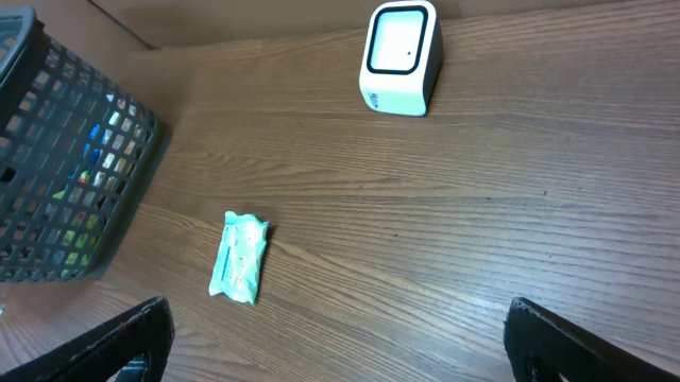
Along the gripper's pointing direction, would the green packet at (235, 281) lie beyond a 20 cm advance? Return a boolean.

True

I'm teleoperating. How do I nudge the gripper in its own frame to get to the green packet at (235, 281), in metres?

Go 0.146 m left, 0.251 m down and 0.317 m forward.

